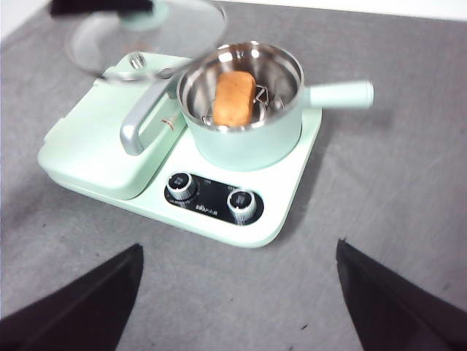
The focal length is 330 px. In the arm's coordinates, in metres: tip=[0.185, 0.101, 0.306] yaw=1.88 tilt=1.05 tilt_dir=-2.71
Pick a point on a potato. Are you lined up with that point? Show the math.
Potato: pixel (233, 99)
Where the gripper would land, going straight down: below the image
Offset right in the image ≈ -0.036 m
Offset up in the image ≈ 0.261 m
Image right, in the arm's axes = (cos(yaw), sin(yaw)) = (cos(1.88), sin(1.88)) = (-0.304, 0.953)
Image up, in the arm's axes = (-sin(yaw), cos(yaw)) = (-0.953, -0.304)
Move = offset right × image right + offset up × image up = -0.036 × (-0.304, 0.953) + 0.261 × (-0.953, -0.304) = (-0.238, -0.114) m
Goal = tip + move = (0.185, 0.101) + (-0.238, -0.114) = (-0.053, -0.013) m
Length of the move = √((-0.238)² + (-0.114)²) = 0.264 m
Lined up (within 0.02 m)? 0.264 ≥ 0.02, so no
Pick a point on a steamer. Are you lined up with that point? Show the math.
Steamer: pixel (241, 142)
Where the gripper would land, going straight down: below the image
Offset right in the image ≈ -0.032 m
Offset up in the image ≈ 0.212 m
Image right, in the arm's axes = (cos(yaw), sin(yaw)) = (cos(1.88), sin(1.88)) = (-0.304, 0.953)
Image up, in the arm's axes = (-sin(yaw), cos(yaw)) = (-0.953, -0.304)
Move = offset right × image right + offset up × image up = -0.032 × (-0.304, 0.953) + 0.212 × (-0.953, -0.304) = (-0.192, -0.095) m
Goal = tip + move = (0.185, 0.101) + (-0.192, -0.095) = (-0.007, 0.006) m
Length of the move = √((-0.192)² + (-0.095)²) = 0.214 m
Lined up (within 0.02 m)? 0.214 ≥ 0.02, so no
